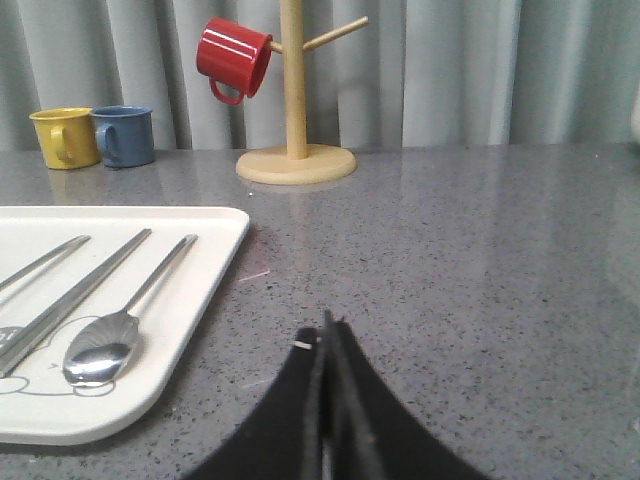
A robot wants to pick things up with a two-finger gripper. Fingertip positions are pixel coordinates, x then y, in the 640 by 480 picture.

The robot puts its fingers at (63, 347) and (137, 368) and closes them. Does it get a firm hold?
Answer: Yes

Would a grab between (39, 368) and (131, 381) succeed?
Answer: No

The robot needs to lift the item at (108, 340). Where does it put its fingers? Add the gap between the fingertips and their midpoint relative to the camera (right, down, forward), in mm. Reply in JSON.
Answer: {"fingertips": [[68, 340], [158, 353]], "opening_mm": 58, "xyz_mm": [-114, 66, 276]}

